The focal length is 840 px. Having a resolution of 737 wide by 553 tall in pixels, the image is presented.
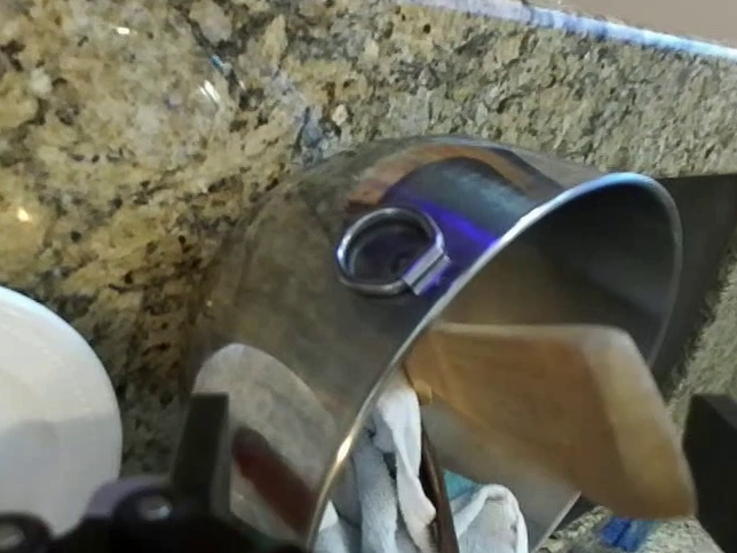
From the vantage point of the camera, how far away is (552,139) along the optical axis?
49.7 centimetres

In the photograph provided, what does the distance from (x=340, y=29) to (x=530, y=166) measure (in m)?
0.107

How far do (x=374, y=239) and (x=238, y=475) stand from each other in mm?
83

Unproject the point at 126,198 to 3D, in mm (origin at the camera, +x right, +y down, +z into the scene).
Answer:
(-85, -27, 290)

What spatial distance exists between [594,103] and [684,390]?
0.572 meters

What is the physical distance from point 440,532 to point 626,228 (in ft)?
0.455

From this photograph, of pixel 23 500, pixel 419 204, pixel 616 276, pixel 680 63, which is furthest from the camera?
pixel 680 63

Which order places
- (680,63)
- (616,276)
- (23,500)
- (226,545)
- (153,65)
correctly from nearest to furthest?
(226,545) < (153,65) < (23,500) < (616,276) < (680,63)

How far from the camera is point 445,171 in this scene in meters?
0.270

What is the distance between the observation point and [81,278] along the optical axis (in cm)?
29.0

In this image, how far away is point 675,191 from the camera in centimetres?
72.8

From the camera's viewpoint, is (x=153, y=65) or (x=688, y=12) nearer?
(x=153, y=65)

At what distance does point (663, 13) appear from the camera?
1.760 meters

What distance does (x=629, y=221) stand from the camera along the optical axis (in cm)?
32.7

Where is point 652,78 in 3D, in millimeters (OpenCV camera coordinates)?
(178, -124, 559)

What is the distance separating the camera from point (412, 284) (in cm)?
22.8

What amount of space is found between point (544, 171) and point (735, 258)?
2.344 ft

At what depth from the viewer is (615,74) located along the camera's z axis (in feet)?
1.700

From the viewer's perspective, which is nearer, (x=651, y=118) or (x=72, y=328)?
(x=72, y=328)

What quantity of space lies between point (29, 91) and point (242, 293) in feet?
0.299

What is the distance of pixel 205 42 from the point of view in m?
0.289

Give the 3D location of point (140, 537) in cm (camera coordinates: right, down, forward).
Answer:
(-2.9, 3.4, 10.4)

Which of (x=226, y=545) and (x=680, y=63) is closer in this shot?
(x=226, y=545)
